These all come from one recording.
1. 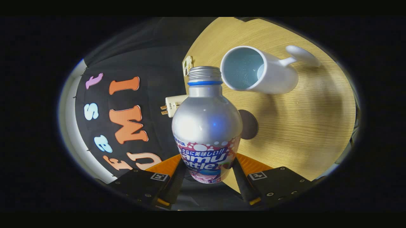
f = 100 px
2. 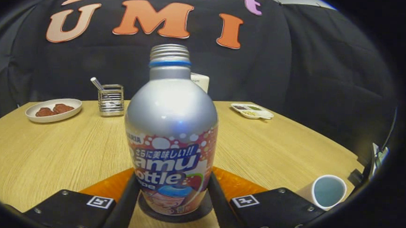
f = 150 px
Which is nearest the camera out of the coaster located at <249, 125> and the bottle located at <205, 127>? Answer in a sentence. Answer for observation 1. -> Of the coaster located at <249, 125> and the bottle located at <205, 127>, nearest the camera position is the bottle.
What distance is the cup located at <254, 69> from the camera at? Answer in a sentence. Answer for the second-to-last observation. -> Along the camera's viewing axis, the cup located at <254, 69> is 14 centimetres out.
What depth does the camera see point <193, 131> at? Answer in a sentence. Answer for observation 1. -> Along the camera's viewing axis, point <193, 131> is 8 centimetres out.
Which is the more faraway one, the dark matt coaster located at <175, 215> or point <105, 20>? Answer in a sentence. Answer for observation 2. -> For the dark matt coaster located at <175, 215> versus point <105, 20>, the deeper object is point <105, 20>.
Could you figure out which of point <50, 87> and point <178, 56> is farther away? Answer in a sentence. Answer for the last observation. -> As for point <50, 87> and point <178, 56>, the farther away is point <50, 87>.
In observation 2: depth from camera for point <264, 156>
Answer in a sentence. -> Relative to the camera, point <264, 156> sits at a depth of 27 centimetres.
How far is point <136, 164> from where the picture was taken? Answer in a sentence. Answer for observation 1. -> The distance between the lens and point <136, 164> is 59 centimetres.
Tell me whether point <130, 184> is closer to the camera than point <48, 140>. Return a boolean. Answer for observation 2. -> true
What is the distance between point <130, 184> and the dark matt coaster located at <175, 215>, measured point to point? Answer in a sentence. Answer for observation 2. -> Measured point to point, point <130, 184> and the dark matt coaster located at <175, 215> are 7 centimetres apart.
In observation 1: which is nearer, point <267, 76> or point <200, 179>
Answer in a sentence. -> Of point <267, 76> and point <200, 179>, the lower depth value goes to point <267, 76>.
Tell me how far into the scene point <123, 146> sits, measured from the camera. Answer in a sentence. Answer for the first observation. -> The depth of point <123, 146> is 53 centimetres.
